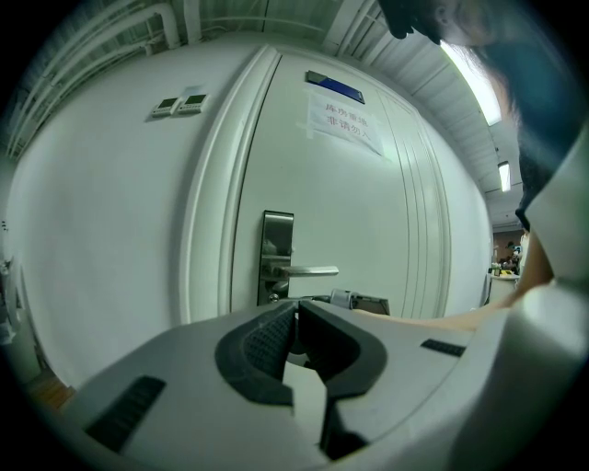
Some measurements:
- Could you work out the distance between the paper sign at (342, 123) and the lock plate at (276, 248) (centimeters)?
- 48.2 centimeters
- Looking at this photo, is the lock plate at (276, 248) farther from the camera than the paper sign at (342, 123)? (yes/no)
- no
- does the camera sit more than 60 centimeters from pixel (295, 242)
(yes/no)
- no
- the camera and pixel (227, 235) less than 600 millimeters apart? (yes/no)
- yes
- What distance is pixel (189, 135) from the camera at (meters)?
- 0.277 meters
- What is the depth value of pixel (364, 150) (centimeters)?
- 41.0 centimeters
